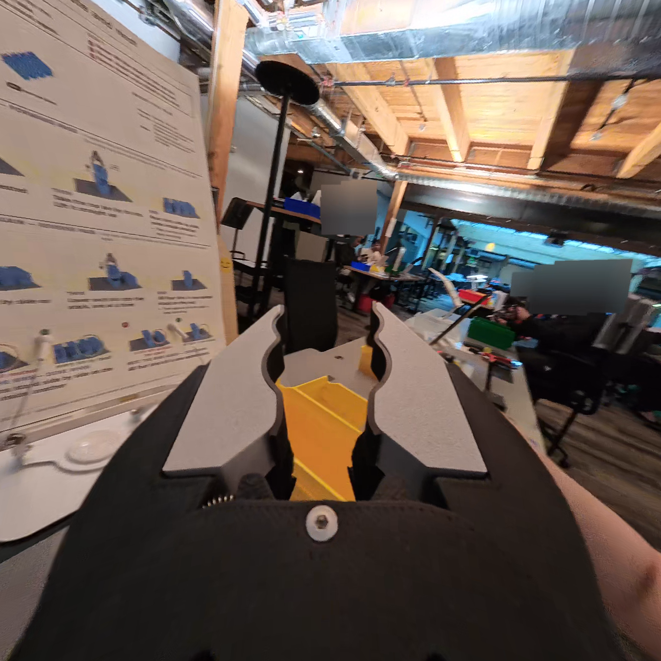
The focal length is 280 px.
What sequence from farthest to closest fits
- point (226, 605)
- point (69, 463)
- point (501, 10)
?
1. point (501, 10)
2. point (69, 463)
3. point (226, 605)

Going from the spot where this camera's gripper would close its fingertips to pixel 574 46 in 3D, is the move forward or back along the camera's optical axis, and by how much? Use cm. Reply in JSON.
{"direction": "forward", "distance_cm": 159.4}

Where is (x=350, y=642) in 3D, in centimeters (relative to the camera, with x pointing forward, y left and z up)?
(3.8, -0.3, -4.3)

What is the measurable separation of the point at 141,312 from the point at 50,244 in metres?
0.103

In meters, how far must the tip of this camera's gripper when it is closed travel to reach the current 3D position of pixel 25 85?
0.364

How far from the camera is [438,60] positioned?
2.950 meters

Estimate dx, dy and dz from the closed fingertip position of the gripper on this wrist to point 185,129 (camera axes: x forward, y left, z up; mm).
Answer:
(234, 202, 266)

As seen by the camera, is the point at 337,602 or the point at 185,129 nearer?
the point at 337,602

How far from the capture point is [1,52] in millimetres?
241

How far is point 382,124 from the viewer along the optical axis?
474.7 centimetres

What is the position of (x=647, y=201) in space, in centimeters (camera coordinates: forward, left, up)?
(415.5, -474.3, 193.2)

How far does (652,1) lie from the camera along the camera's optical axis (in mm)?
1430

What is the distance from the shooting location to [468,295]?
3.584 meters

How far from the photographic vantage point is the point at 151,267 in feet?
1.143

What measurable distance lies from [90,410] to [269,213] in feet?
6.278

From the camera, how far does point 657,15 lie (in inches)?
57.75

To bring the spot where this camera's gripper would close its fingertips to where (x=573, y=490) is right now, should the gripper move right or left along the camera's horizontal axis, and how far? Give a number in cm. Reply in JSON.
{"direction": "right", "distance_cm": 30.5}

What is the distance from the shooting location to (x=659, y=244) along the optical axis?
14.999ft

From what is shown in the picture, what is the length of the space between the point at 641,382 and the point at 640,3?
148.94 inches

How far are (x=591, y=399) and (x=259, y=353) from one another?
2.525m

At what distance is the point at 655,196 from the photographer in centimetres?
409.5

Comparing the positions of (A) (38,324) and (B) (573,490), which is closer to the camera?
(A) (38,324)

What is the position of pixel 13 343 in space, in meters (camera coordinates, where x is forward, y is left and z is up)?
(0.251, 0.286, -0.011)

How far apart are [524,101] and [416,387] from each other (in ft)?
17.501

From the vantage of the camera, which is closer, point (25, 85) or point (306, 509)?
point (306, 509)

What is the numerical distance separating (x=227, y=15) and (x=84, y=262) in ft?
10.651

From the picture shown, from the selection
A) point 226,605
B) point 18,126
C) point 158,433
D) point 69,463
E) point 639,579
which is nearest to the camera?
point 226,605
